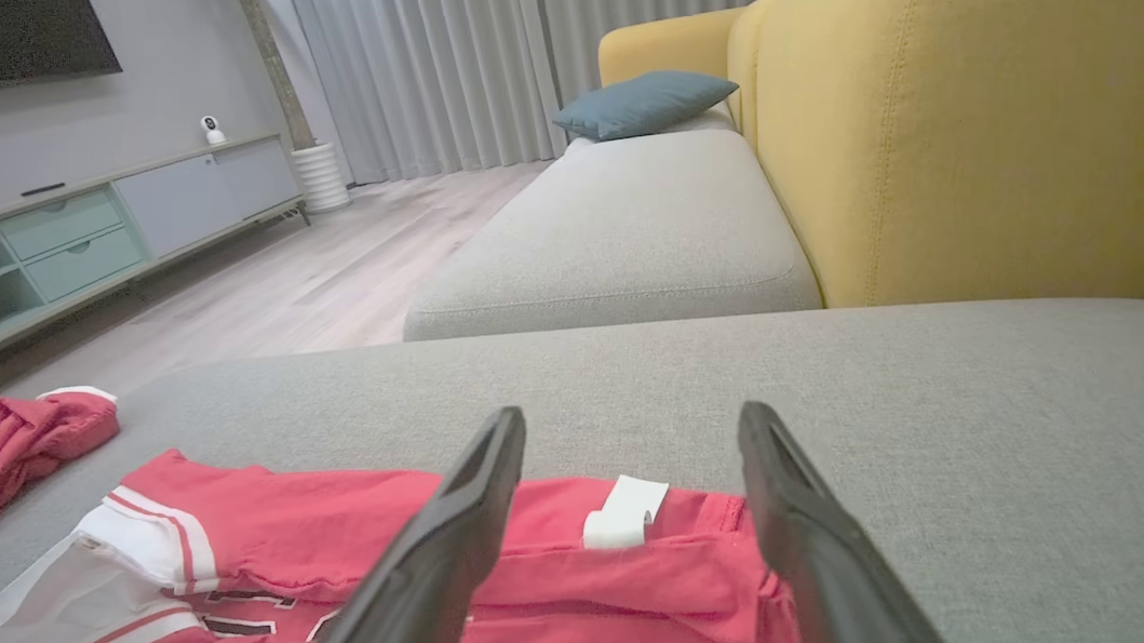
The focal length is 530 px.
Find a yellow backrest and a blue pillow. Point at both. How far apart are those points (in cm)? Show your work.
Yellow backrest: at (981, 83), depth ≈ 44.5 cm
Blue pillow: at (659, 99), depth ≈ 161.6 cm
Gap in the image plane ≈ 63.1 cm
Depth gap = 161.6 - 44.5 = 117.1 cm
Total distance = √(gap in the image plane² + depth gap²) = √(63.1² + 117.1²) = 133.0 cm
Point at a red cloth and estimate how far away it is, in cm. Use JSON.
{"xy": [30, 434], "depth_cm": 40.3}
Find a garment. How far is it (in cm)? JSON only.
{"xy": [640, 634], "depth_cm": 21.7}
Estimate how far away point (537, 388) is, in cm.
39.6
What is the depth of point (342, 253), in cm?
231.9
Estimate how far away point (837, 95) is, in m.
0.572
